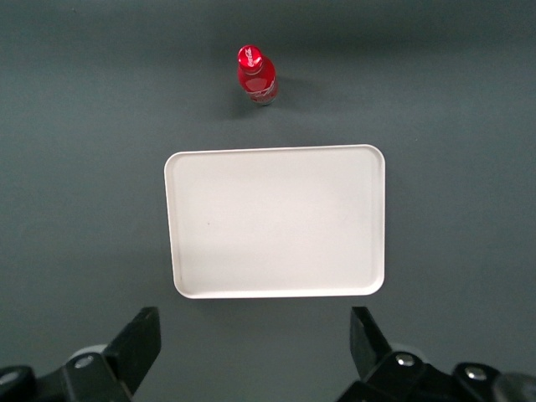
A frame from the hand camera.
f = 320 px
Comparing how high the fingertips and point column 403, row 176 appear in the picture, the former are lower.
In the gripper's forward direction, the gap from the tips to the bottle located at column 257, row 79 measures 277mm.
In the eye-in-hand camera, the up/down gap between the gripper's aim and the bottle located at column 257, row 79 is 173mm up.
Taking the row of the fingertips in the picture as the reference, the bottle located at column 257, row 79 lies above it.
